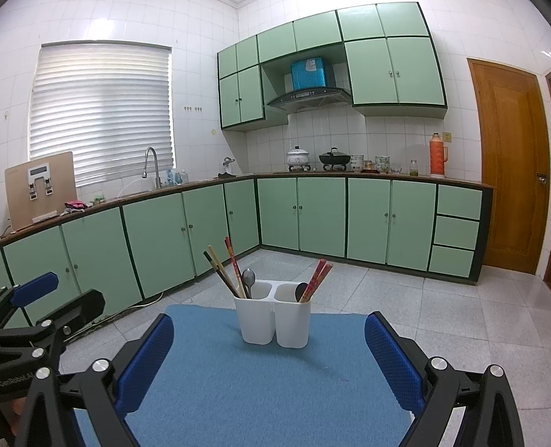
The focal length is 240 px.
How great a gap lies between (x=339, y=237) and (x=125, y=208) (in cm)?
169.2

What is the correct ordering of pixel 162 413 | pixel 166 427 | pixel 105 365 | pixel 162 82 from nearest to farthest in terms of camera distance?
pixel 105 365, pixel 166 427, pixel 162 413, pixel 162 82

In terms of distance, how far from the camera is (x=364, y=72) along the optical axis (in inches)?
62.47

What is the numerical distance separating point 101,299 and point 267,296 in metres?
0.39

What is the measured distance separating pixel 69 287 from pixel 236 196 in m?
1.60

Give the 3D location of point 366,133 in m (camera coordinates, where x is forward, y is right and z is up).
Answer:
(2.146, 0.909, 0.915)

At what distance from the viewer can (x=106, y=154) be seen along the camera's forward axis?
1583mm

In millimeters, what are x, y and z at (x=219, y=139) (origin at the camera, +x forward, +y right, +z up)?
(2614, -648, 989)

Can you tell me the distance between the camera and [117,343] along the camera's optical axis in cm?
104.8

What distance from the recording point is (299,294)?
467 millimetres

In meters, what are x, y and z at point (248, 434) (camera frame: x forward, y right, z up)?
(0.250, -0.039, -0.313)

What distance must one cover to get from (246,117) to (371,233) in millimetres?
1711

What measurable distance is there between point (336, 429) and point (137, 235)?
61.69 inches

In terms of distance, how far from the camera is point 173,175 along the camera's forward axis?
7.055 ft

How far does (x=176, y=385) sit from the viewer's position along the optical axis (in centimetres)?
34.1

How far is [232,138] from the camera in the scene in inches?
109.88

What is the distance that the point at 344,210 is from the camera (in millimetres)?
1928

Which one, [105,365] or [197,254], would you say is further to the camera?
[197,254]

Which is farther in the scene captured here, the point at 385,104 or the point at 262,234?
the point at 262,234

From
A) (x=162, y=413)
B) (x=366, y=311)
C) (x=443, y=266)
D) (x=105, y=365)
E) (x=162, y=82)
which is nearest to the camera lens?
(x=105, y=365)

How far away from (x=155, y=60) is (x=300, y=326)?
2.63 metres

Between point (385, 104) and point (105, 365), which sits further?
point (385, 104)

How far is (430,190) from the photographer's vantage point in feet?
4.82
